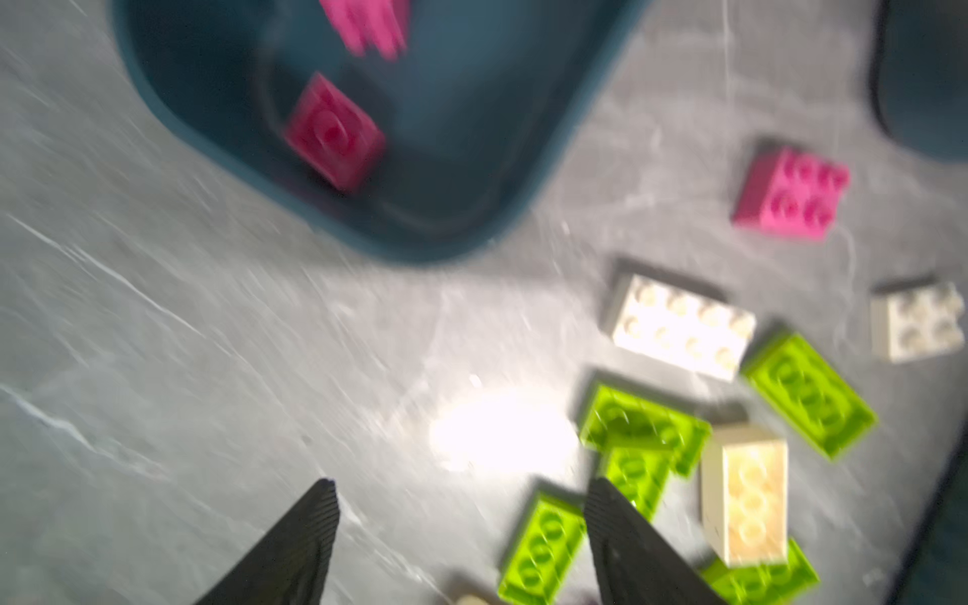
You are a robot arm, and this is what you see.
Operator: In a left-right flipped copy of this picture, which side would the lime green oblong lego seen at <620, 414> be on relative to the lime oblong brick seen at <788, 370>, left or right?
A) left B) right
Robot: B
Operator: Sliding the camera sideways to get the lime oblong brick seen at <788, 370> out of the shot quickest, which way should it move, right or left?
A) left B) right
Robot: A
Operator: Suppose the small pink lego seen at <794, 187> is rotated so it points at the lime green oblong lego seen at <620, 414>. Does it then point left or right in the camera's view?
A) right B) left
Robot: B
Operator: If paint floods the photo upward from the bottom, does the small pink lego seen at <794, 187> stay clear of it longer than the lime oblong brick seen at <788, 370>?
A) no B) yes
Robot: B
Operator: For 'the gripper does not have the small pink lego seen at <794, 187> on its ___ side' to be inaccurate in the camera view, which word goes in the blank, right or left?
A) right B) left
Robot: A
